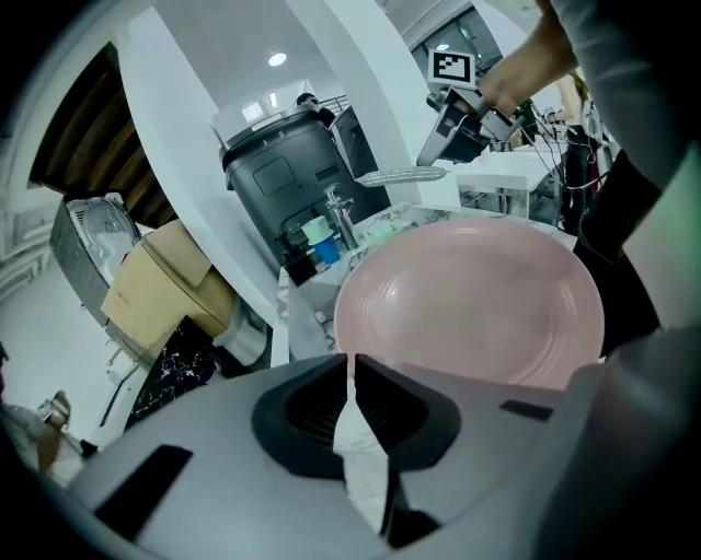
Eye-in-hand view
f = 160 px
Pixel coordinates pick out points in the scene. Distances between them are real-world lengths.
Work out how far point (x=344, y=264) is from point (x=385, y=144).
~49.8 cm.
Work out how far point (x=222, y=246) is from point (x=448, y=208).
~81.9 cm.
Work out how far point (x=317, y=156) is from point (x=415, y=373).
~85.7 cm.
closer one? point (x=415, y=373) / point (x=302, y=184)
Point (x=415, y=373).
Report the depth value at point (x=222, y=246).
~60.0 cm.
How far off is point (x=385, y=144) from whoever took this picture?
~51.8 cm.
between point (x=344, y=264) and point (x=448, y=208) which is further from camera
Point (x=344, y=264).
